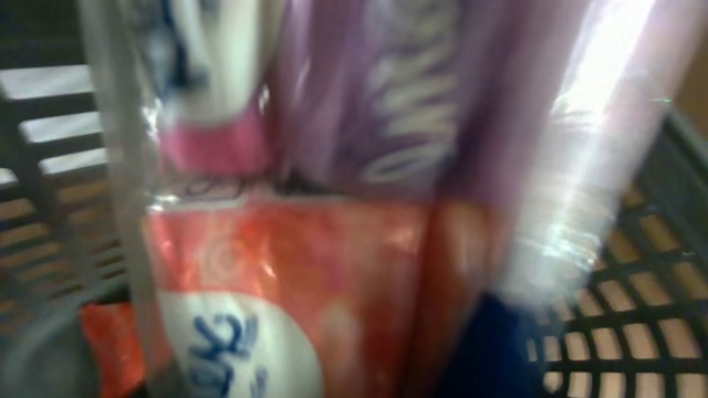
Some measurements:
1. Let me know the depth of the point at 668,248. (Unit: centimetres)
Approximately 23.6 centimetres.
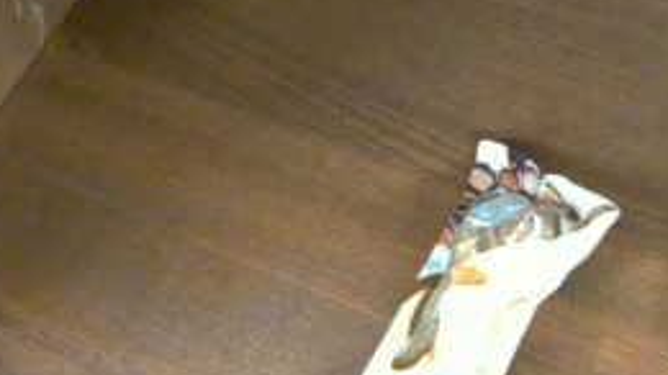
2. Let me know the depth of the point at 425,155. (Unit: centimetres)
Approximately 57.0 centimetres.
